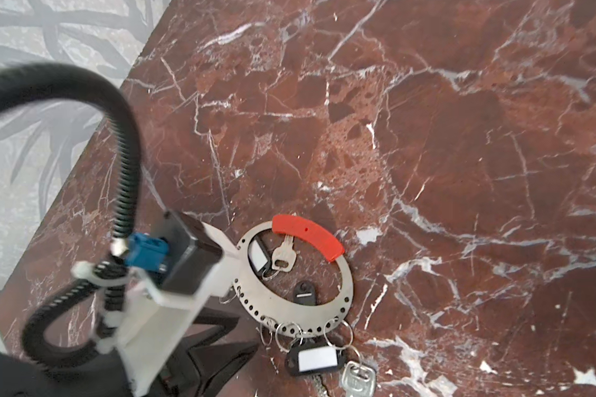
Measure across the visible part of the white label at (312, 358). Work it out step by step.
True size ≈ 3.1 cm
Opposite edges: (298, 361), (337, 354)
Apparent size = √((337 − 298)² + (361 − 354)²) = 40 px
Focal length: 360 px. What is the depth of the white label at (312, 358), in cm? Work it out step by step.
Depth = focal length × true size ÷ apparent size = 360 × 3.1 ÷ 40 = 27.9 cm
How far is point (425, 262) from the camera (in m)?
0.265
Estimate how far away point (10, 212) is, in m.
0.632
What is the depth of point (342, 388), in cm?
26.3
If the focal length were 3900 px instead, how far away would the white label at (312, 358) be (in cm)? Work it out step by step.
Depth = focal length × true size ÷ apparent size = 3900 × 3.1 ÷ 40 = 302.2 cm
